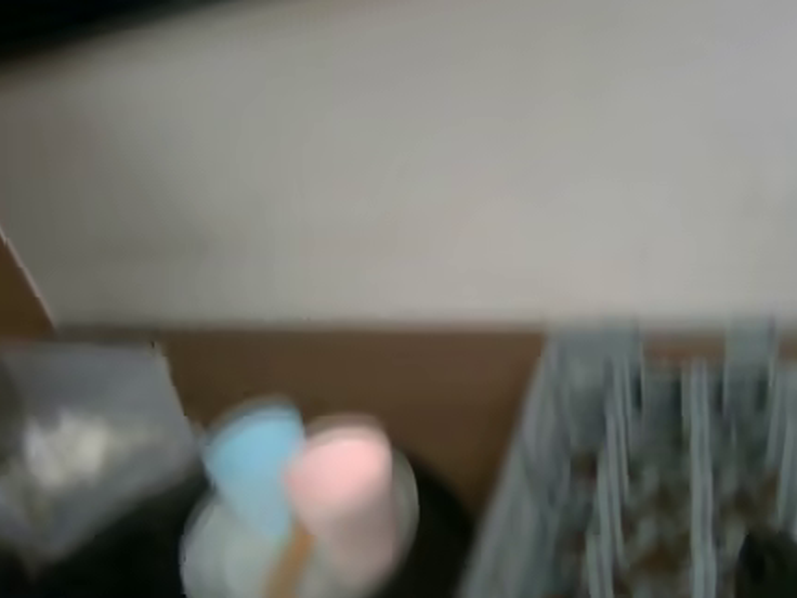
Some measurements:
1. Please work out how wide the pink cup is. (in inches) A rough figure will do.
3 inches.
2. How long is the pink cup physically? (in inches) A rough figure will do.
4 inches.
